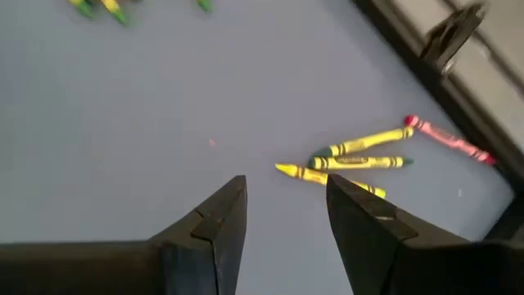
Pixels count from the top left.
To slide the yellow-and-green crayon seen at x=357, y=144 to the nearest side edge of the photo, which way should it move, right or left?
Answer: Right
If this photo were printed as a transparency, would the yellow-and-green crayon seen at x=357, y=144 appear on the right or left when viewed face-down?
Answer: Left
